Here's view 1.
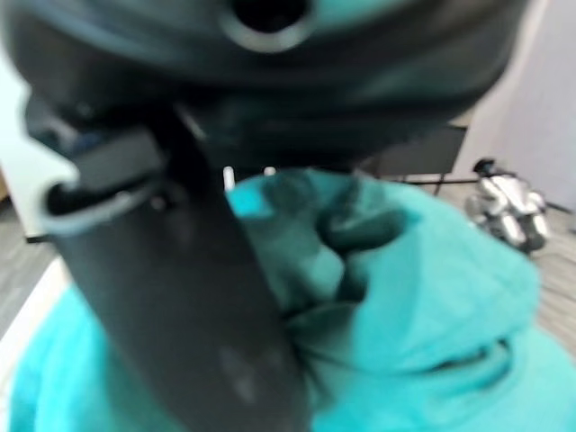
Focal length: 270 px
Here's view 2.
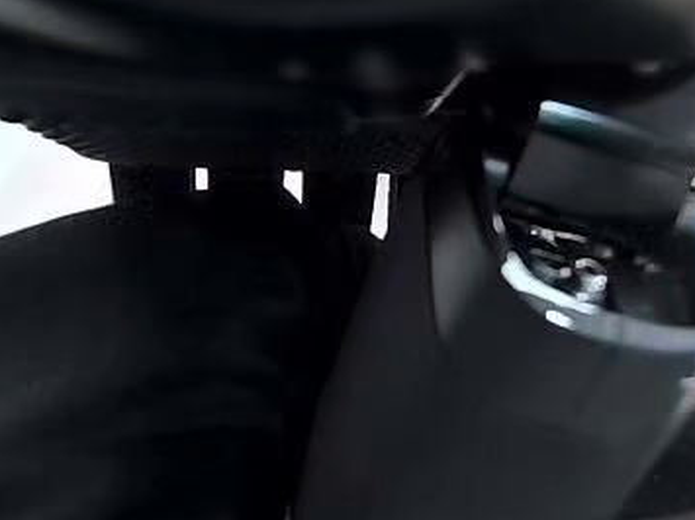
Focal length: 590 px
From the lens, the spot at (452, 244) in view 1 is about 7.5 cm away.
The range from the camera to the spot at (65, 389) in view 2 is 9.8 cm.
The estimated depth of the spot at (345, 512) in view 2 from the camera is 8.6 cm.
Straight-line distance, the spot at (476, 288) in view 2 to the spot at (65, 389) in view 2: 7.3 cm.
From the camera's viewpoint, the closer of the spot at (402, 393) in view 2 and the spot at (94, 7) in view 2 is the spot at (94, 7) in view 2.
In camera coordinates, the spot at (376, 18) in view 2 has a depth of 5.6 cm.
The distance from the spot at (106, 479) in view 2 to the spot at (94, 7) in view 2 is 7.6 cm.
